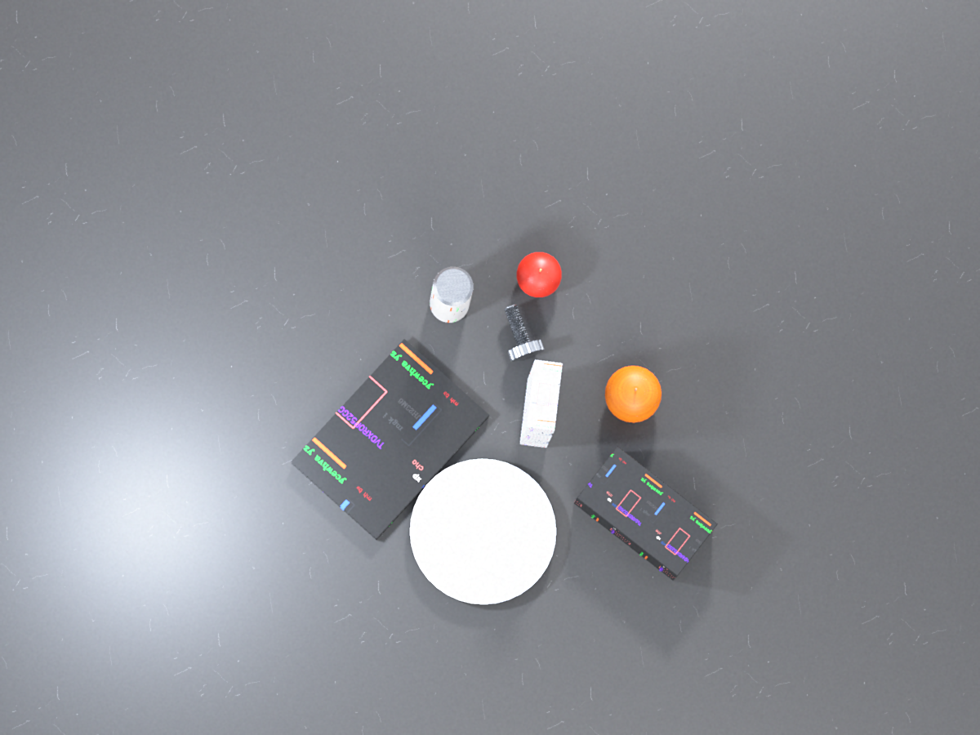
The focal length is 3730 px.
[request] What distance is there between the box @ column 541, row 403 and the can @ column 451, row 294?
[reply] 0.19 m
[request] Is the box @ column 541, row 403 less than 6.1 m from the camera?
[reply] yes
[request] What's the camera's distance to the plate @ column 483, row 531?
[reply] 4.98 m
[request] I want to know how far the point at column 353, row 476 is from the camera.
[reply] 4.97 m
